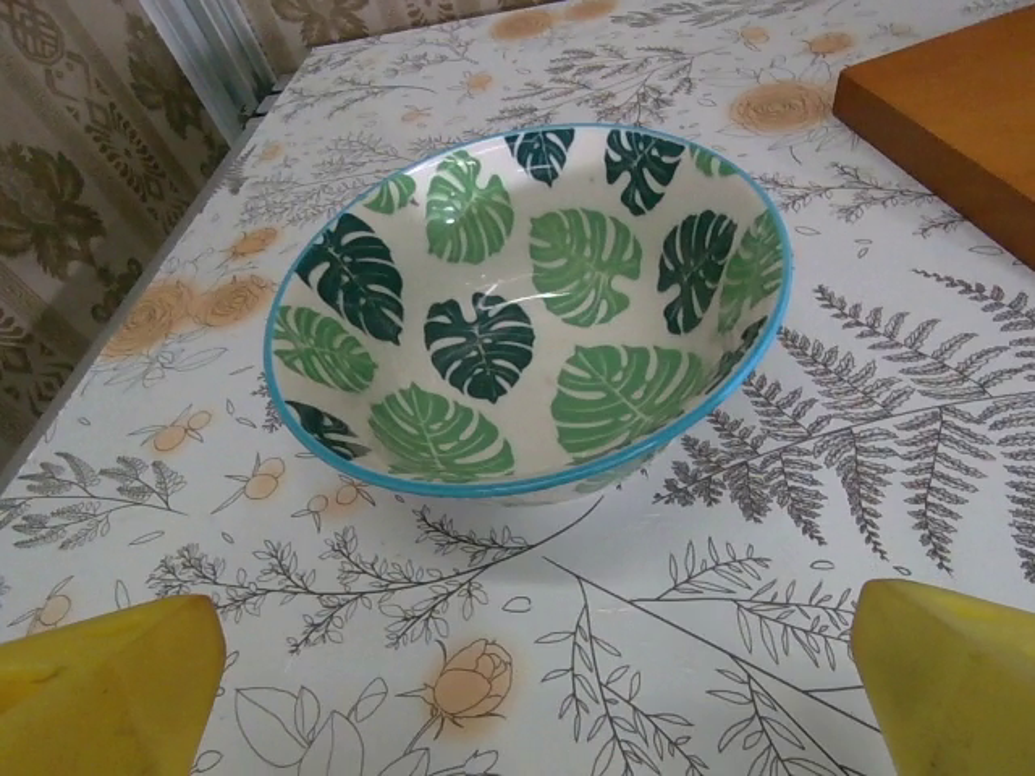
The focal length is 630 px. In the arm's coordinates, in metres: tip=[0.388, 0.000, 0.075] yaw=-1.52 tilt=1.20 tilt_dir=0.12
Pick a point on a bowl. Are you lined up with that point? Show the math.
Bowl: at (524, 309)
Going straight down, the gripper lands at: (585, 722)
Offset right in the picture ≈ -0.009 m
Offset up in the picture ≈ 0.117 m
Picture right, in the arm's axes = (cos(yaw), sin(yaw)) = (cos(-1.52), sin(-1.52)) = (0.051, -0.999)
Picture up, in the arm's axes = (-sin(yaw), cos(yaw)) = (0.999, 0.051)
Move = offset right × picture right + offset up × picture up = -0.009 × (0.051, -0.999) + 0.117 × (0.999, 0.051) = (0.116, 0.015) m
Target = tip + move = (0.388, 0.000) + (0.116, 0.015) = (0.504, 0.015) m
Distance to move = √(0.116² + 0.015²) = 0.117 m
Lined up (within 0.02 m)? 0.117 ≥ 0.02, so no
